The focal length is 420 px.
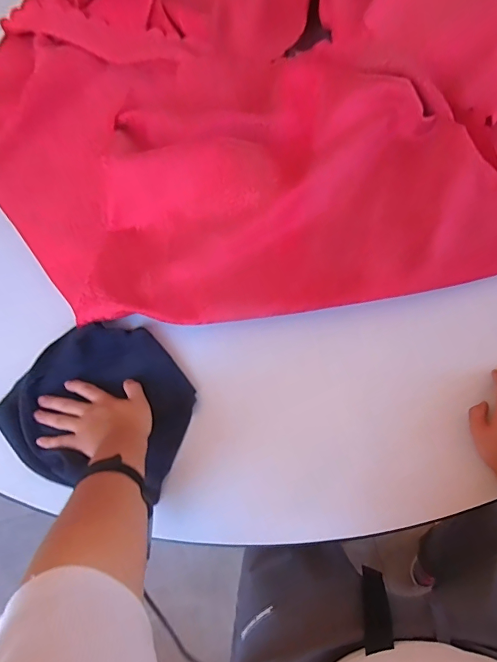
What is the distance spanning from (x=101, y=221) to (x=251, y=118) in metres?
0.298

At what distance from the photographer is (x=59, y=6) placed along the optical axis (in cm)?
92.3

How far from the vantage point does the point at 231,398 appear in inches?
23.13

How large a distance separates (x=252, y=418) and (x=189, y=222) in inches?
12.43

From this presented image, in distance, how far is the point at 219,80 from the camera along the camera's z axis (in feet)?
2.677

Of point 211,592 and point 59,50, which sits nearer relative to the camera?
point 59,50

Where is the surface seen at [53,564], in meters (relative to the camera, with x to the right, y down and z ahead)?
(-0.136, 0.168, 0.298)

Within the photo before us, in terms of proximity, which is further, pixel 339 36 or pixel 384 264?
pixel 339 36

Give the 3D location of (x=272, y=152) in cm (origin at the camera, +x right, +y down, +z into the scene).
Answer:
(4.5, -27.1, 72.0)

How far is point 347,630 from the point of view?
0.410 metres

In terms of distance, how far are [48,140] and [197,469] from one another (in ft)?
2.058

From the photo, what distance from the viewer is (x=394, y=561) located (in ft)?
3.477

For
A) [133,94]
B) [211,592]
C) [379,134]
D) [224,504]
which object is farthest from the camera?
[211,592]

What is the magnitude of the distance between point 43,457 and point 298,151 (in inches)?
23.08

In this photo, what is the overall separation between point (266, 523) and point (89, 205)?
57.7 cm

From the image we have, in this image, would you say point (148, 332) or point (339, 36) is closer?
point (148, 332)

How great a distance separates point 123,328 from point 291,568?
41.6 cm

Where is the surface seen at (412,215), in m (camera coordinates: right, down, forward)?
(0.245, -0.164, 0.625)

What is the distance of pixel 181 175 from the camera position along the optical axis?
0.703 m

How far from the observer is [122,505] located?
0.382 meters

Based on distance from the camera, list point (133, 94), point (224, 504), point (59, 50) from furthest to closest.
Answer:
1. point (59, 50)
2. point (133, 94)
3. point (224, 504)

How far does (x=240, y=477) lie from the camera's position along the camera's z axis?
54.1cm

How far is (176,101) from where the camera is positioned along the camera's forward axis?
31.16 inches
